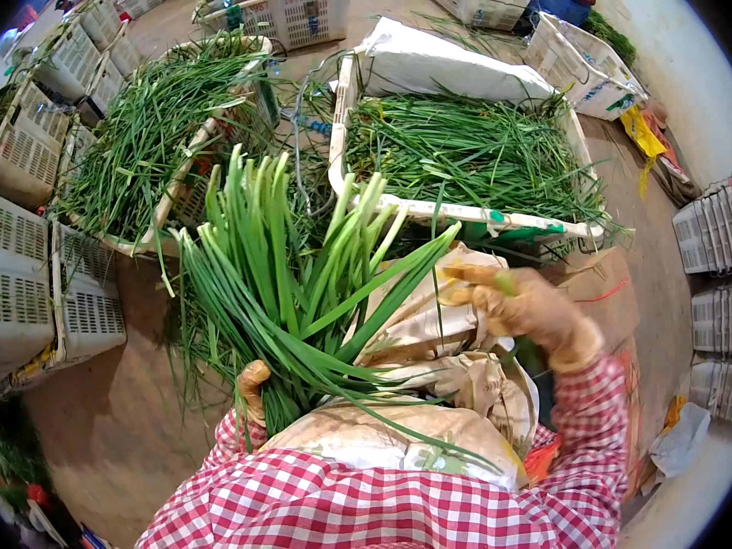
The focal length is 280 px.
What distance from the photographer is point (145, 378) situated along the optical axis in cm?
73.4

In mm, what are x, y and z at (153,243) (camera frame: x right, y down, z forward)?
(-449, -67, 469)

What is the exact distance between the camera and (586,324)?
20.3cm

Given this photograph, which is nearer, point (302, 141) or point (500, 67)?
point (500, 67)

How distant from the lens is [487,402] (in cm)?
34.8

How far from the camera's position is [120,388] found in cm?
73.2

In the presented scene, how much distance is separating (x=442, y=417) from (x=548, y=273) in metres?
0.686

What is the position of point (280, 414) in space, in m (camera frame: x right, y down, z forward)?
(-0.095, 0.158, 0.279)

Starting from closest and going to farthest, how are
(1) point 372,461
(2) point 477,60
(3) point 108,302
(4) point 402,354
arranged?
(1) point 372,461, (4) point 402,354, (2) point 477,60, (3) point 108,302

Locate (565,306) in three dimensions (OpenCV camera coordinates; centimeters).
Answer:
(18.3, 2.9, 20.9)

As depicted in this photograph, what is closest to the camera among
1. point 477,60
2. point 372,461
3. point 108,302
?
point 372,461

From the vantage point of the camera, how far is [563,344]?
212mm

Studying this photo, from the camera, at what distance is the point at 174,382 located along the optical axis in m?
0.740

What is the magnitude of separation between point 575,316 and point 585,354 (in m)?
0.042

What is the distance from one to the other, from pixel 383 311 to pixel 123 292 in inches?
41.02

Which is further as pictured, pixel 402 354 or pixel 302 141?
pixel 302 141

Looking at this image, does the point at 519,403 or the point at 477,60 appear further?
the point at 477,60

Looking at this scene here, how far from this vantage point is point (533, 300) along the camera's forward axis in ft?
0.717

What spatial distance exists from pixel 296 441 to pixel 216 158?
650mm

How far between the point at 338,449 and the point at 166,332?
845 millimetres

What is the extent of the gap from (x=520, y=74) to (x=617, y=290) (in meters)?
0.652

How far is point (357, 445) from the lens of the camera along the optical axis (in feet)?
0.683

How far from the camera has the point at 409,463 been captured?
19.3 cm
